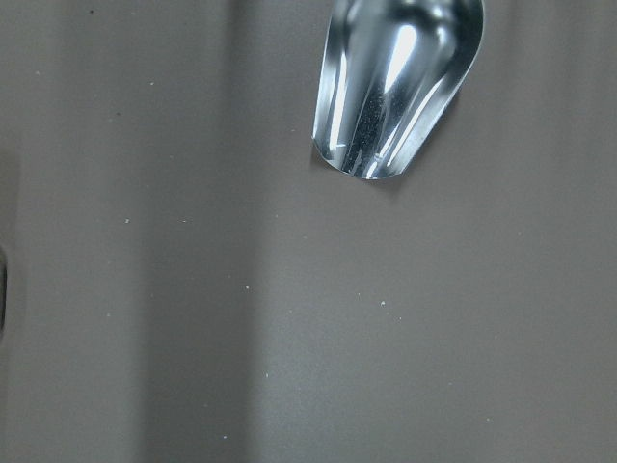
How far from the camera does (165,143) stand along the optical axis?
33.1 centimetres

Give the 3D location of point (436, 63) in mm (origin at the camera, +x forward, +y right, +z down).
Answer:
(297, 84, -111)

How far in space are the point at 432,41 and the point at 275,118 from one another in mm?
119

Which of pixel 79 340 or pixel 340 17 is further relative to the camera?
pixel 79 340

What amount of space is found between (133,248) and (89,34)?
0.528ft

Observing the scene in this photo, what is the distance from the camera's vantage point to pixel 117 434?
1.140ft

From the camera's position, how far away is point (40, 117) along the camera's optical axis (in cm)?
33.2

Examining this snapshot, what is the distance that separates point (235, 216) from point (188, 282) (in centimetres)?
6.2

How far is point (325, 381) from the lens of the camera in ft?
1.12

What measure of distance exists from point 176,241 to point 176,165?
57 millimetres

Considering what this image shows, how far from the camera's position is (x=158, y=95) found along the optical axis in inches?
12.96

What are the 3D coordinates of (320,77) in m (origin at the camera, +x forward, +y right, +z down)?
(0.326, 0.008, -0.111)

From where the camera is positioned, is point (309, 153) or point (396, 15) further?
point (309, 153)

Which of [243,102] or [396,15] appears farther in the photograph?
[243,102]

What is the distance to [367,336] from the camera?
338 mm

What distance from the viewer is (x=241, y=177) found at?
1.089 feet

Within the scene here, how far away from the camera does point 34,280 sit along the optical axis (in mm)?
341

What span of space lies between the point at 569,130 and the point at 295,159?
0.20 m

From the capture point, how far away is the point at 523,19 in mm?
319

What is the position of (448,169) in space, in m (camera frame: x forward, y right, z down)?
(0.328, 0.102, -0.045)

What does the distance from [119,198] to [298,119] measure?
0.482 ft
